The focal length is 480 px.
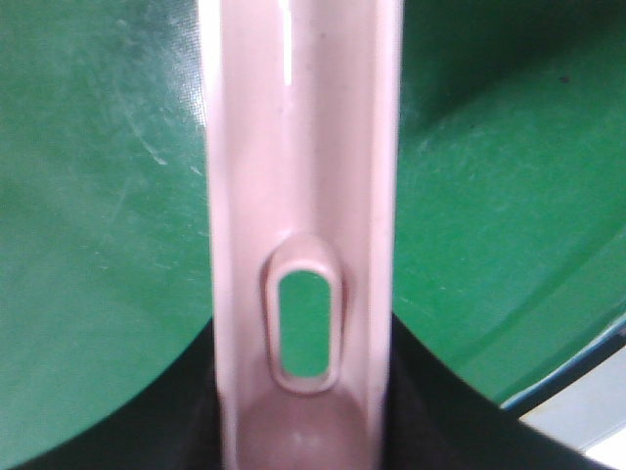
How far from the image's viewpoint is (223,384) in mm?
82

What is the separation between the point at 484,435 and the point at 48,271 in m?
0.232

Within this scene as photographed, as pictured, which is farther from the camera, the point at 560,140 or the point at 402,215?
the point at 402,215

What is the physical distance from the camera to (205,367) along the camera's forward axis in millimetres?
85

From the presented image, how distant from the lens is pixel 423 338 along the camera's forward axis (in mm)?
235

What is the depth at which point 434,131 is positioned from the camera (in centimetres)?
17.6

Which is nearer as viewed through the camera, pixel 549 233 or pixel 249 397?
pixel 249 397

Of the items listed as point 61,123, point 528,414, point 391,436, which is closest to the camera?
point 391,436

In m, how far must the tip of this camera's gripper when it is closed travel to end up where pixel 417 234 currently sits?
0.097

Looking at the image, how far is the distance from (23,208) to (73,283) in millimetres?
46

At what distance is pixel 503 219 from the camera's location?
0.193 metres

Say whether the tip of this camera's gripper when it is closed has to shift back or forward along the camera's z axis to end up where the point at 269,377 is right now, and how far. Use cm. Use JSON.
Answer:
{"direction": "back", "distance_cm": 3.9}

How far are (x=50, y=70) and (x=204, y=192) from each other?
7.3 cm

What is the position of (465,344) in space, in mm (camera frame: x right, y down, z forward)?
(80, 63, 234)

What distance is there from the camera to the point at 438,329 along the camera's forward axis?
0.756 ft

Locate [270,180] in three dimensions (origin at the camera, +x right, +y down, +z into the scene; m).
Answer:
(-0.007, -0.007, 0.106)

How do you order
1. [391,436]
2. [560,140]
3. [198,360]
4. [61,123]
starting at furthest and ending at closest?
[61,123]
[560,140]
[198,360]
[391,436]

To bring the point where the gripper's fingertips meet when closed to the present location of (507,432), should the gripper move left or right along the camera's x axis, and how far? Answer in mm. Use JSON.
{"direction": "right", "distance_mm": 27}

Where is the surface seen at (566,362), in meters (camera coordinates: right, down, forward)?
(0.129, 0.072, 0.234)

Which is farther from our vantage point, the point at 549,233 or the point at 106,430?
the point at 549,233

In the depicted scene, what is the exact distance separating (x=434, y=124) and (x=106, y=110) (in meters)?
0.125

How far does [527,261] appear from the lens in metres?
0.202

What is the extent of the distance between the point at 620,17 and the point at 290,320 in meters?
0.171

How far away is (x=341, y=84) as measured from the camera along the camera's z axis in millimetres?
104

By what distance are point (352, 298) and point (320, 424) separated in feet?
0.089

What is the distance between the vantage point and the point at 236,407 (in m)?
0.072

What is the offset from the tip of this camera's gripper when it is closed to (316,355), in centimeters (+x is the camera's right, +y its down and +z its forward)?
(0.7, 3.8, 11.1)
